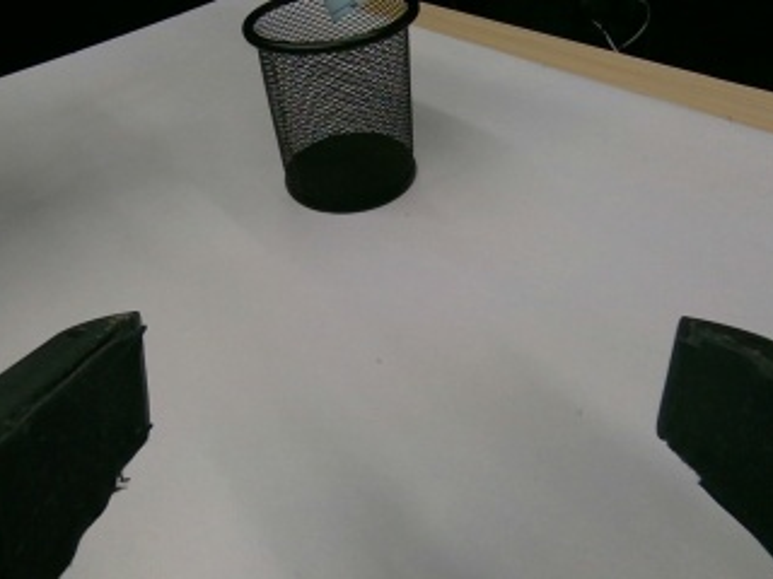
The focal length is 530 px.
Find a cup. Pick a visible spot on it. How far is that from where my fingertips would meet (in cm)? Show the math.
Where the fingertips would meet: pixel (390, 319), depth ≈ 11.2 cm
Cup: pixel (344, 109), depth ≈ 26.6 cm
Forward = object depth - fingertip depth = 26.6 - 11.2 = 15.4 cm
Right of the fingertips ≈ -1.1 cm
Down from the fingertips ≈ -9.8 cm
Total distance = √(forward² + right² + down²) = √(15.4² + (-1.1)² + (-9.8)²) = 18.3 cm
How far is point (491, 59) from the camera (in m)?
0.420
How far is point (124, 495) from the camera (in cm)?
20.4
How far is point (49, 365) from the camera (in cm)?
7.1
